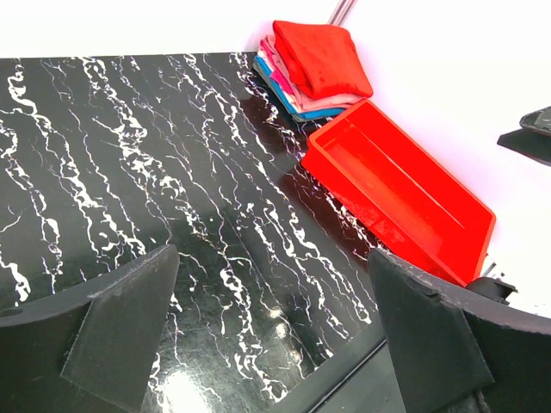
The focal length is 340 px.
**Is it pixel (x=447, y=288) or pixel (x=46, y=326) that's closer to the camera? Answer in JSON.**
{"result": "pixel (x=46, y=326)"}

**closest to cam between pixel (x=58, y=77) and the t-shirts at (x=323, y=60)? Answer in JSON.**
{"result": "pixel (x=58, y=77)"}

**How far away does pixel (x=365, y=272) sit from the point where this was shot, in metres? Answer in JSON.**
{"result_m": 0.649}

**Pixel (x=185, y=149) — depth, in metres? Answer in JSON.**
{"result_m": 0.626}

**camera to pixel (x=28, y=335) distance pls
Report lengths in metres. Answer in JSON.**
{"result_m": 0.061}

**Please tell me the depth of pixel (x=380, y=79) as seen from the camera. Report lengths in metres. Answer in JSON.**
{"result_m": 0.921}

**Please compute the straight-line distance between the t-shirts at (x=323, y=60) and pixel (x=28, y=335). Report lengths in metres. Answer in JSON.**
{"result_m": 0.796}

